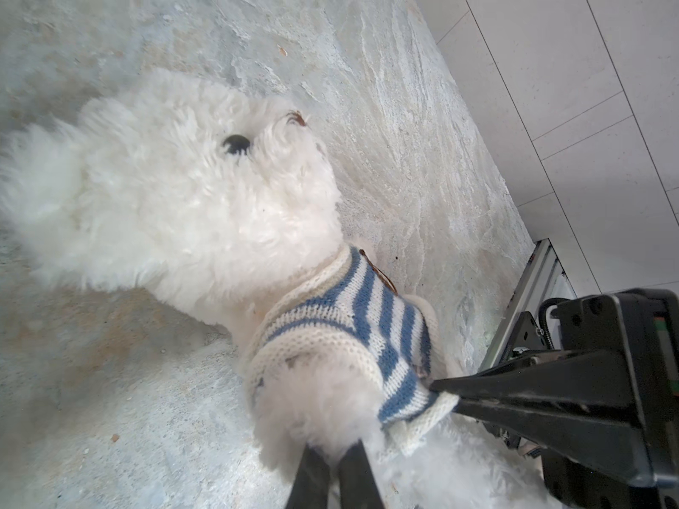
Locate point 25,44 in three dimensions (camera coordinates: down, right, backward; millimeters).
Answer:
(-119, -189, -174)

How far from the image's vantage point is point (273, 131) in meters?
0.123

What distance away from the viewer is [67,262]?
105 mm

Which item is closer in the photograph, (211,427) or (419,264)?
(211,427)

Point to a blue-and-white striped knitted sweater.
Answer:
(350,325)

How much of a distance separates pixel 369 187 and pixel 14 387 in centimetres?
29.9

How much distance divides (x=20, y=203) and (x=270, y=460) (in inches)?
4.78

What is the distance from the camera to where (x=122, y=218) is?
0.102 m

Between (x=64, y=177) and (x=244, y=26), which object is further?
(x=244, y=26)

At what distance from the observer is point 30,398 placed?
13.5 cm

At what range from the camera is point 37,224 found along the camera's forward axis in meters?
0.099

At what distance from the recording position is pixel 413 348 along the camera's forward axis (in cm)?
15.2

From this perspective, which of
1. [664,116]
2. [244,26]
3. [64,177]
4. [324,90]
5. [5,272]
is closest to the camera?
[64,177]

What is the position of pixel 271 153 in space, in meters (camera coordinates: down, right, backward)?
(-0.039, -0.029, -0.122)

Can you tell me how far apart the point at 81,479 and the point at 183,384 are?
59 mm

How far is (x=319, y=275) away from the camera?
0.130 m

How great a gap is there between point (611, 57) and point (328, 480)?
635 millimetres

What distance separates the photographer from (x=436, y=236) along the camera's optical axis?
0.371 metres
